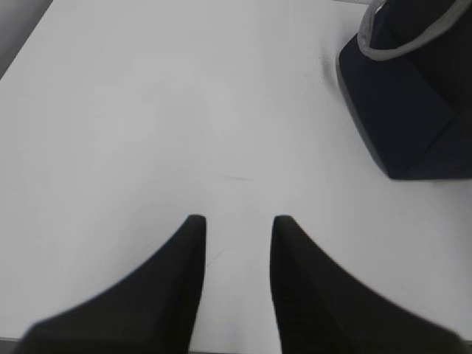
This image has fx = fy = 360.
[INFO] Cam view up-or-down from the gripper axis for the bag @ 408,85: Up
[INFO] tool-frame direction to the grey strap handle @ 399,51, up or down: Up
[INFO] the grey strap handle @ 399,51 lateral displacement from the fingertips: Right: 7 inches
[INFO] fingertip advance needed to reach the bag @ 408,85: 12 inches
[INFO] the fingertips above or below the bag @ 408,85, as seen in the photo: Below
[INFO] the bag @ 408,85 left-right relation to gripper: Right
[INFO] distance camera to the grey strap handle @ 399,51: 16 inches
